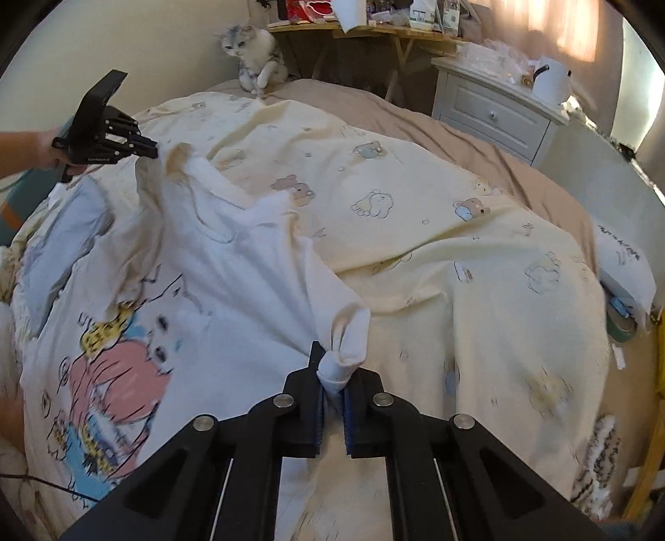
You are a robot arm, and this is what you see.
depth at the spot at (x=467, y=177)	35.4 cm
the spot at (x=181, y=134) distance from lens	51.0 cm
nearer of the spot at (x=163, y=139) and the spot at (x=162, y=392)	the spot at (x=162, y=392)
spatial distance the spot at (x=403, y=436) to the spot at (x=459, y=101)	99.0 cm
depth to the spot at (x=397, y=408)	7.1 cm
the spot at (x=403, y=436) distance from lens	5.9 cm
